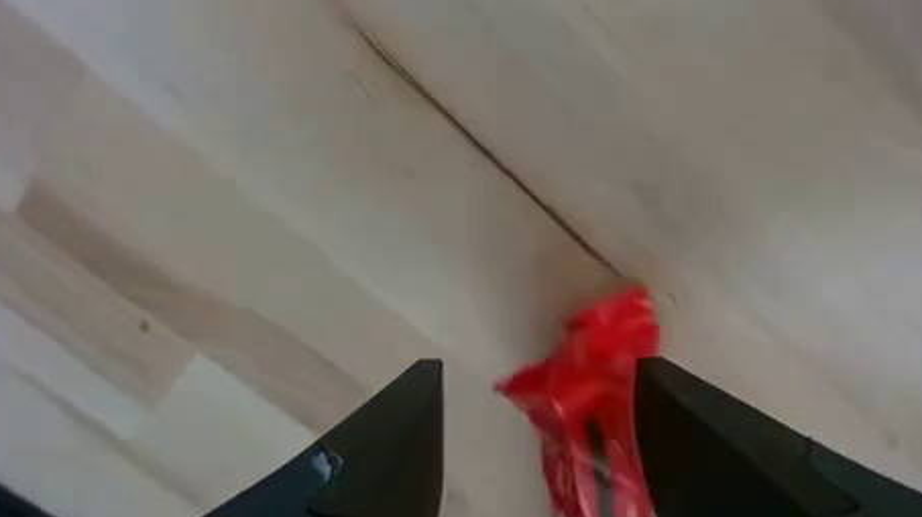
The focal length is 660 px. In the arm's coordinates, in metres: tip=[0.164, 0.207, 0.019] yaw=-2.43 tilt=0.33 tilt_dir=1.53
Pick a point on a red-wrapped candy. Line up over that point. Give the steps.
Red-wrapped candy: at (595, 452)
Going straight down, the gripper lands at: (565, 352)
Offset right in the image ≈ 0.008 m
Offset up in the image ≈ -0.016 m
Image right, in the arm's axes = (cos(yaw), sin(yaw)) = (cos(-2.43), sin(-2.43)) = (-0.757, -0.653)
Image up, in the arm's axes = (-sin(yaw), cos(yaw)) = (0.653, -0.757)
Move = offset right × image right + offset up × image up = 0.008 × (-0.757, -0.653) + (-0.016) × (0.653, -0.757) = (-0.017, 0.007) m
New position = tip + move = (0.164, 0.207) + (-0.017, 0.007) = (0.147, 0.214) m
Distance to move = √((-0.017)² + 0.007²) = 0.018 m
Lined up before the move (within 0.02 m)? 0.018 < 0.02, so yes
